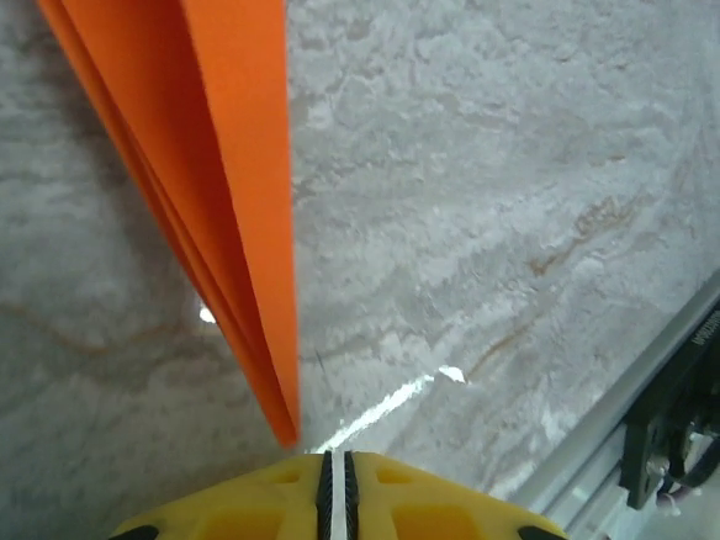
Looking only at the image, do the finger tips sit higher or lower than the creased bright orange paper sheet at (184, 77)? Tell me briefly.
In the image, the finger tips appear lower than the creased bright orange paper sheet at (184, 77).
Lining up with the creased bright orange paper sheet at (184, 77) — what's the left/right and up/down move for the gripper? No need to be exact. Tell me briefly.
18 mm left and 71 mm up in the tool frame.
